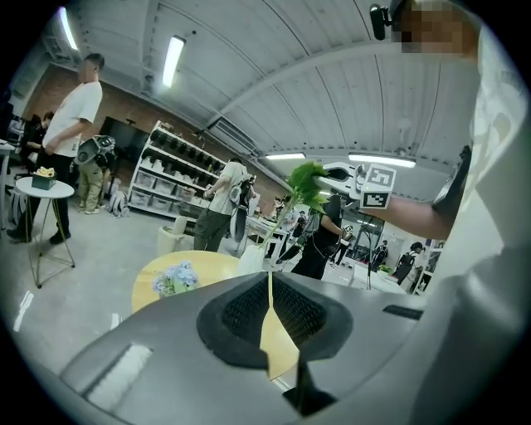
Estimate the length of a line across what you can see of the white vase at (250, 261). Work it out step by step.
Physical size ≈ 5.7 cm
Opposite edges: (240, 259), (261, 263)
Size in the image = √((261 − 240)² + (263 − 259)²) = 21 px
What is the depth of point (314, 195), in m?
0.358
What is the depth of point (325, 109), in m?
1.585
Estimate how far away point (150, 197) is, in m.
2.127
